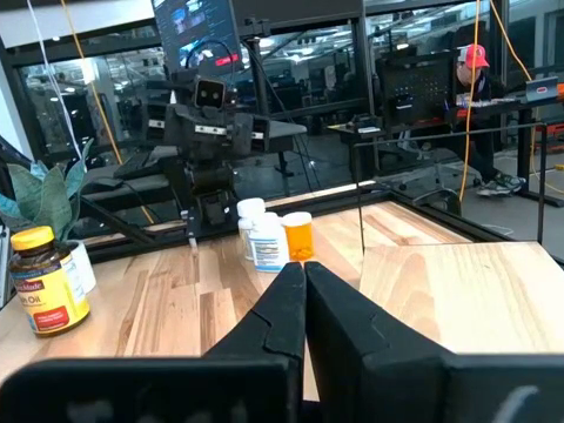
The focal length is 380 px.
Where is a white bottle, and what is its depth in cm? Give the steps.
Location: (268, 239)
Edges: (252, 246), (286, 239)
Size in the image = √((286 - 252)² + (246 - 239)²) = 35 px
Physical size ≈ 5.2 cm
Depth = focal length × physical size / size in the image = 380 × 5.2 / 35 = 56.5 cm
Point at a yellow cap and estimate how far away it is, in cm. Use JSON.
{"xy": [35, 236], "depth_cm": 46.3}
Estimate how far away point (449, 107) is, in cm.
234.3
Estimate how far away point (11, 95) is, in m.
3.08
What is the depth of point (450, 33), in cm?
348.4
